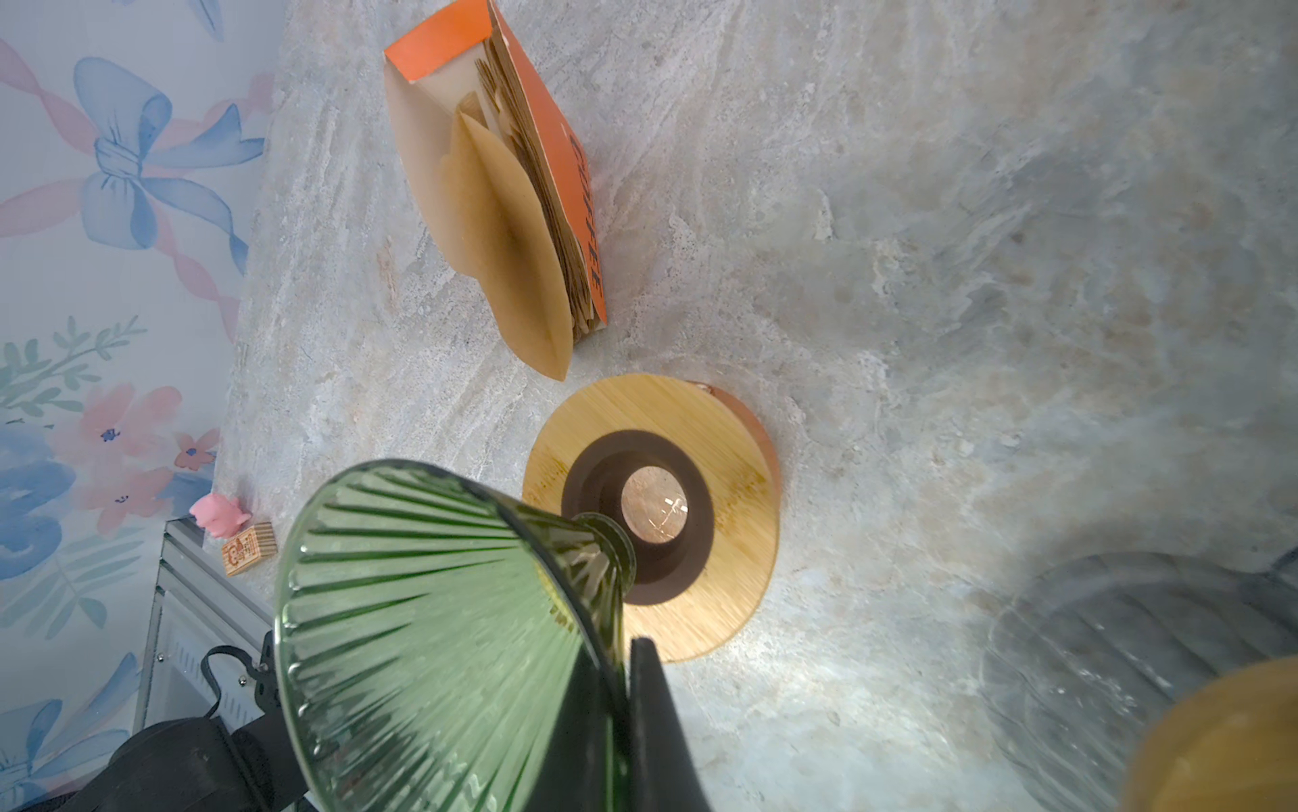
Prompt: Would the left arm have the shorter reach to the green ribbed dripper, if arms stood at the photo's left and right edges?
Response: yes

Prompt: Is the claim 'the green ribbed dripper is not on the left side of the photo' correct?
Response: no

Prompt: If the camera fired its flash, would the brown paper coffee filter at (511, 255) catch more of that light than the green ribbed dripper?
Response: no

